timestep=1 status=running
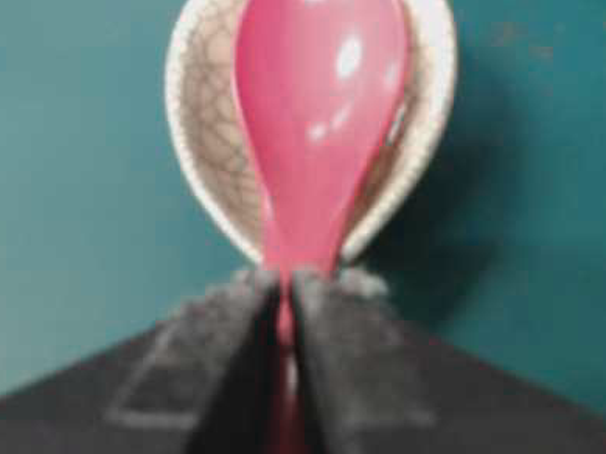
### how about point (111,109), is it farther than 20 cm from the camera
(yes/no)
Yes.

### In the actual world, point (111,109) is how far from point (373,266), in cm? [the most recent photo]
Roughly 8.1 cm.

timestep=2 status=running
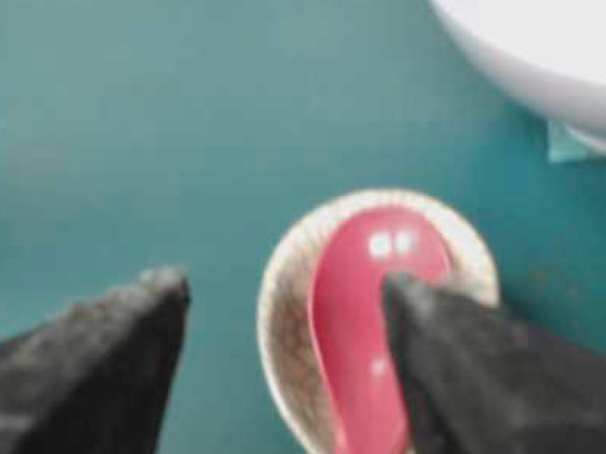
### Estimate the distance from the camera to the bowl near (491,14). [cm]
Roughly 32.9 cm.

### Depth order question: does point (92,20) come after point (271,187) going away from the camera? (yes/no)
Yes.

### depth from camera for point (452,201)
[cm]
Roughly 31.9 cm.

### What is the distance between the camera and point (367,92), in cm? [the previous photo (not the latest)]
Roughly 19.8 cm.

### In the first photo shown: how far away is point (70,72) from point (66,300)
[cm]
Roughly 6.8 cm.

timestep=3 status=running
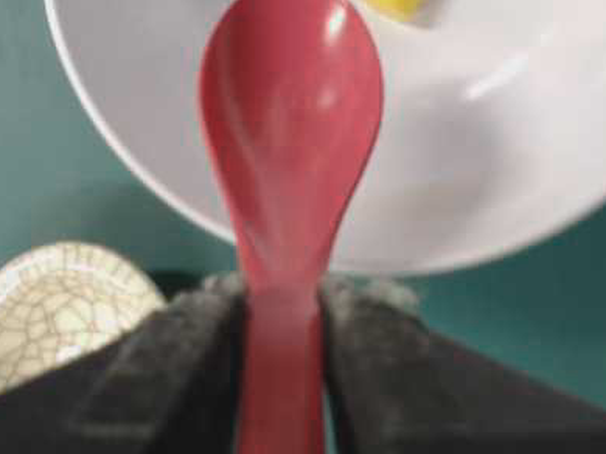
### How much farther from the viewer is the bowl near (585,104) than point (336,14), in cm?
Roughly 3.9 cm.

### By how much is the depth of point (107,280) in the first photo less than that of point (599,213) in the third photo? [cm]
4.4 cm.

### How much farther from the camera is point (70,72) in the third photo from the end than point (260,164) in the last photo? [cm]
7.8 cm.

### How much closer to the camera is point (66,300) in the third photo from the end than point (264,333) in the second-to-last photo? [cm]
3.7 cm.

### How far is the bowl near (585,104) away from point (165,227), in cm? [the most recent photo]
Roughly 12.1 cm.

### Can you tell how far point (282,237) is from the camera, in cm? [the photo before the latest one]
Roughly 31.9 cm.

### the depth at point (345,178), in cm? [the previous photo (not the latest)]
Roughly 33.2 cm.

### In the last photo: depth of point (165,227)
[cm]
Roughly 28.9 cm.

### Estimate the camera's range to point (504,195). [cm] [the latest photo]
Roughly 23.2 cm.

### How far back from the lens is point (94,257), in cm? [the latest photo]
Roughly 26.3 cm.

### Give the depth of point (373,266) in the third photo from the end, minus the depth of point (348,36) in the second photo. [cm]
-15.9 cm.

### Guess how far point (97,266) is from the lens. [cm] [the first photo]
Roughly 23.0 cm.

